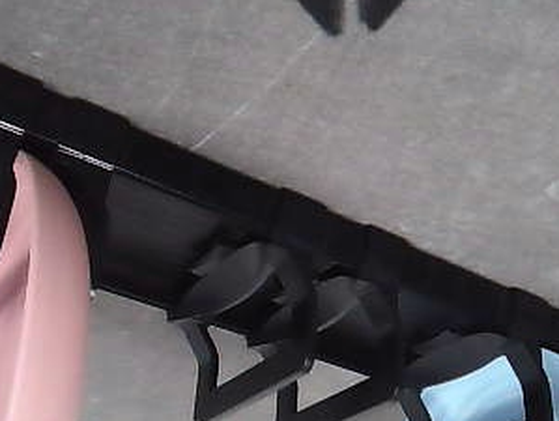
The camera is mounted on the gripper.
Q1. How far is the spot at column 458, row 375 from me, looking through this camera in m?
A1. 0.482 metres

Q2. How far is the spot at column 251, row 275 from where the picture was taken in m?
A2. 0.408 metres

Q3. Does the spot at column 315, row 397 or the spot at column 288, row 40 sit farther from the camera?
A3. the spot at column 315, row 397

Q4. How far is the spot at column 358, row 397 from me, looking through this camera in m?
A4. 0.417 metres

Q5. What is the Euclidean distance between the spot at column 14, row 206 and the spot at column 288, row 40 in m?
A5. 0.121 metres

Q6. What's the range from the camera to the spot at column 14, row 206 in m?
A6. 0.328 metres

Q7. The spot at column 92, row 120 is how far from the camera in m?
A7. 0.344 metres

